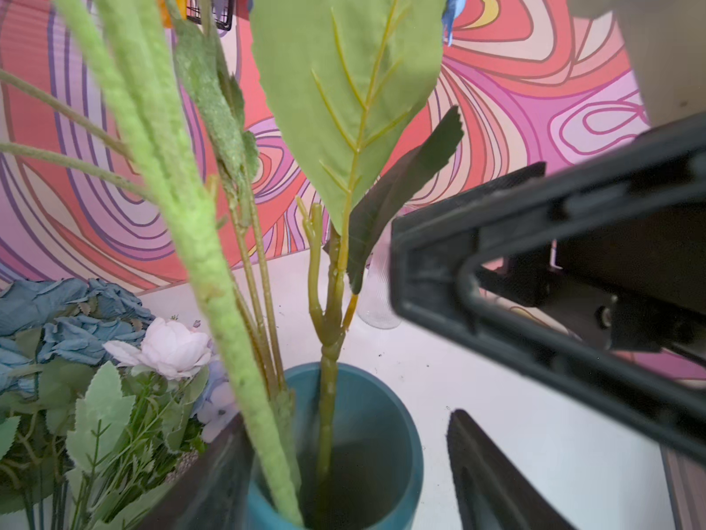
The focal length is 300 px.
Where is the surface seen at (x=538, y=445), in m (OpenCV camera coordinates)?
(0.243, 0.221, 0.392)

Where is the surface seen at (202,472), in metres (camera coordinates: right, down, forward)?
(-0.034, 0.044, 0.068)

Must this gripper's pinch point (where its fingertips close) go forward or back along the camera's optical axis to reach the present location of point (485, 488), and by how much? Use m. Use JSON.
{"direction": "back", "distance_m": 0.023}

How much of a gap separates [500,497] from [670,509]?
0.50 meters

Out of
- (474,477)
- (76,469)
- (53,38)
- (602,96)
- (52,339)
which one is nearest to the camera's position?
(474,477)

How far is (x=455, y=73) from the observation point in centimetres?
56.6

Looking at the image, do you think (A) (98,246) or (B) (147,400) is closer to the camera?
(B) (147,400)

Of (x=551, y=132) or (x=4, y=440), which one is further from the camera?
(x=551, y=132)

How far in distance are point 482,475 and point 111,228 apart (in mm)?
563

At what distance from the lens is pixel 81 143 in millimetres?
393

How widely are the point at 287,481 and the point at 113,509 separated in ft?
0.70

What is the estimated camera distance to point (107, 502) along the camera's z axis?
207 mm

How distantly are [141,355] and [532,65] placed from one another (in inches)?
25.42

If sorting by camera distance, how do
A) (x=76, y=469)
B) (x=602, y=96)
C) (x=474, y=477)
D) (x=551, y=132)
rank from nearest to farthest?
(x=474, y=477)
(x=76, y=469)
(x=602, y=96)
(x=551, y=132)

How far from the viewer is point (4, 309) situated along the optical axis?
25.7 cm

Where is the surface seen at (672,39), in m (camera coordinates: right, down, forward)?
(0.098, -0.064, 0.090)

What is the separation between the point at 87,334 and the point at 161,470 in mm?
134

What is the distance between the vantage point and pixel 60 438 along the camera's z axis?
25.2 centimetres

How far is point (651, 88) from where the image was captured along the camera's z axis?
0.338ft

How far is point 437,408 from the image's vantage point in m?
0.41

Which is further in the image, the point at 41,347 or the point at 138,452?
the point at 41,347

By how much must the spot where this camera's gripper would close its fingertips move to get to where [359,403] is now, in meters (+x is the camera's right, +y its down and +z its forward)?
(0.005, 0.012, 0.046)

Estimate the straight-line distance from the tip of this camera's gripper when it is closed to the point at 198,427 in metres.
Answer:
0.19

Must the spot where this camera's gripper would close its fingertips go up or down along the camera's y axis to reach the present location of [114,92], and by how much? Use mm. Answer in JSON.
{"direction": "up", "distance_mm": 77}

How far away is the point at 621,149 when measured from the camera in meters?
0.05

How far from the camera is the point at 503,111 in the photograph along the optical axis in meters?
0.53

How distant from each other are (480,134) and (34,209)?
701 mm
